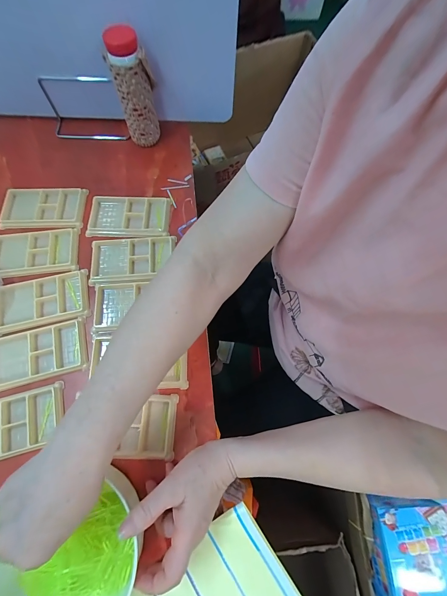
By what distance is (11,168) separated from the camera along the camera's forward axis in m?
0.494

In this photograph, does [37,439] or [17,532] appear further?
[37,439]

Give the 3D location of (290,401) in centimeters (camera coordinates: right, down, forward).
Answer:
(15.2, 23.8, 58.9)

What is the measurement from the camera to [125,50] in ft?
1.318

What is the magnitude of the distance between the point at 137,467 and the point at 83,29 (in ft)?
1.903

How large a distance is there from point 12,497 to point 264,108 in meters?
1.311

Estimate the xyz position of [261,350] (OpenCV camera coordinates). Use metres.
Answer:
(0.090, 0.127, 0.626)

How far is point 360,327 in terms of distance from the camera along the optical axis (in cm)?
25.5

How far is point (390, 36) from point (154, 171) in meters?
0.434

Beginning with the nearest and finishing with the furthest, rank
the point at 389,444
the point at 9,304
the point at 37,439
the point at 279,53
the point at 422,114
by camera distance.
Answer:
the point at 422,114 → the point at 389,444 → the point at 37,439 → the point at 9,304 → the point at 279,53

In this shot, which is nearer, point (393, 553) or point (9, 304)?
point (9, 304)

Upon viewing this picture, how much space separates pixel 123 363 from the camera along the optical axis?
9.31 inches

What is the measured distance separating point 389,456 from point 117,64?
24.50 inches

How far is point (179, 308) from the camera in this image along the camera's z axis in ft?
0.837

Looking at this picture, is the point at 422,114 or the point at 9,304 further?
the point at 9,304

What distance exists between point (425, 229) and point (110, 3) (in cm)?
41.8

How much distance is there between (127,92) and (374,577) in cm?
103.8

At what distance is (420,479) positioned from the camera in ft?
0.789

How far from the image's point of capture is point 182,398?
1.178 feet

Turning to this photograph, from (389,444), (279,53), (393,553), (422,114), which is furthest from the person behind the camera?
(279,53)

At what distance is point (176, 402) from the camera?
1.161 feet

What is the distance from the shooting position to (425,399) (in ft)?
0.732

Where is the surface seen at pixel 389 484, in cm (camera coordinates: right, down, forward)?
(16.2, 18.4, 25.0)
